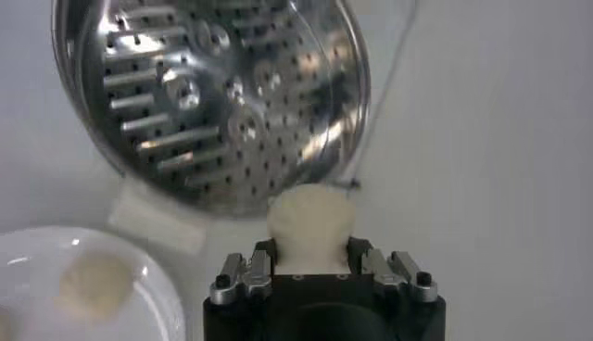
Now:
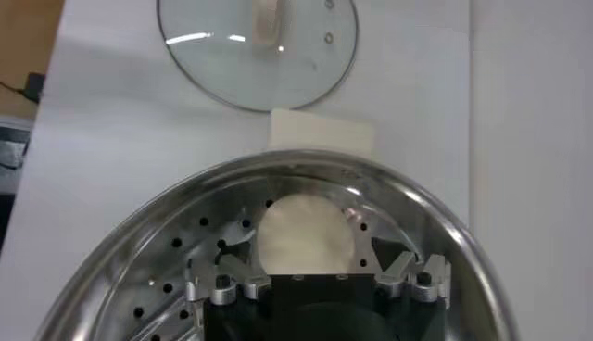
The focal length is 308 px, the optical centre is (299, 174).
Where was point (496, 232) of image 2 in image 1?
[380, 152]
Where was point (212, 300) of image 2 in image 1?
on the gripper
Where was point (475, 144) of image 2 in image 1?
[388, 91]
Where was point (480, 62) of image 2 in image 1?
[410, 43]
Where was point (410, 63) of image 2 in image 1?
[365, 16]
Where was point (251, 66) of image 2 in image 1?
out of view
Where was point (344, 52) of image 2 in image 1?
out of view
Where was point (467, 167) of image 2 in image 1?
[377, 102]
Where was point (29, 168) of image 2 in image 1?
out of view
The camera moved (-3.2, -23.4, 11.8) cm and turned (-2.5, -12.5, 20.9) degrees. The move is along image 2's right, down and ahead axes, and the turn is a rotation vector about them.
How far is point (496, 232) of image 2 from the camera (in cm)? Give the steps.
Match in image 1: (380, 152)
Lens distortion: small
Without the rotation = (380, 152) rotated by (2.5, 12.5, -20.9) degrees = (439, 93)
Shift in y = 93 − 232 = -139 px
Pixels from centre = 93 − 174 = -81 px
Depth = (focal length × move down − pixels from centre × move ahead) ÷ shift = (308 × (-23.4) − (-81) × 11.8) ÷ (-139) = (-7207.2 − (-955.8)) ÷ (-139) = -6251.4 ÷ (-139) = 45.0 cm
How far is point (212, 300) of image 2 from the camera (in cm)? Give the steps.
Match in image 1: it moves with the camera, so can't triangulate
Depth by eye ≈ 14.5 cm
